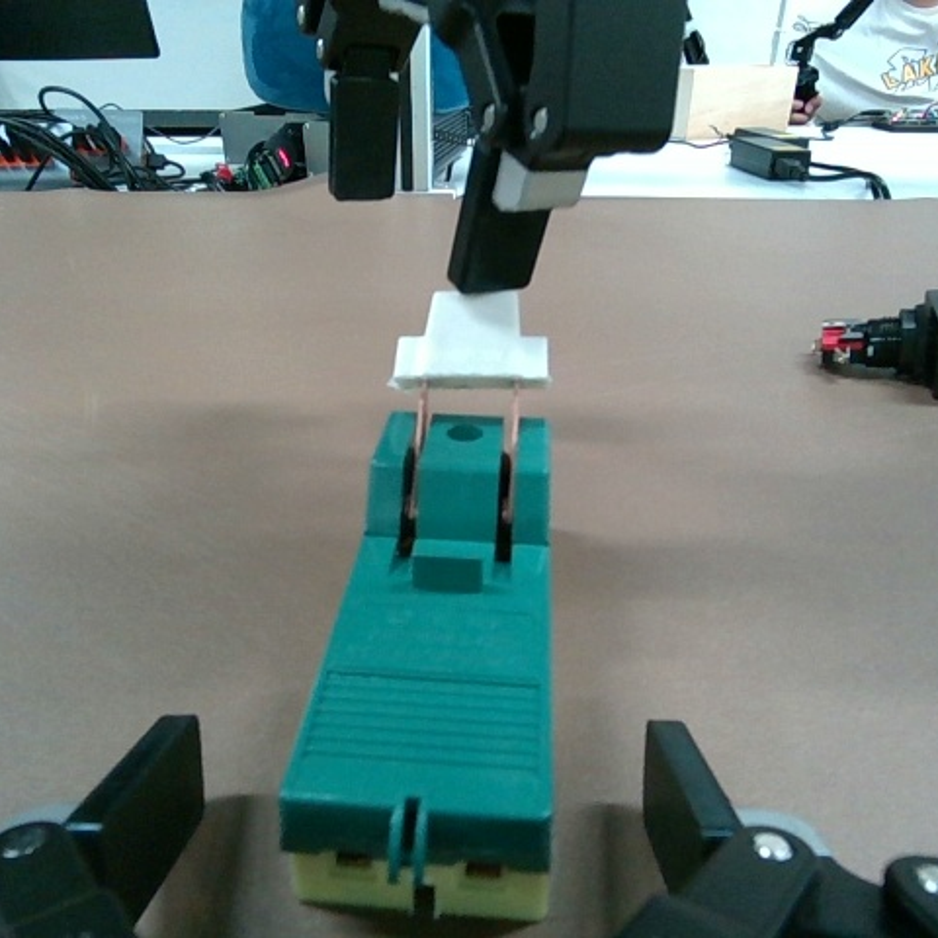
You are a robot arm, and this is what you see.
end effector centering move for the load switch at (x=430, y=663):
right: 0 cm, up: 3 cm
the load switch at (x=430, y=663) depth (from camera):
14 cm
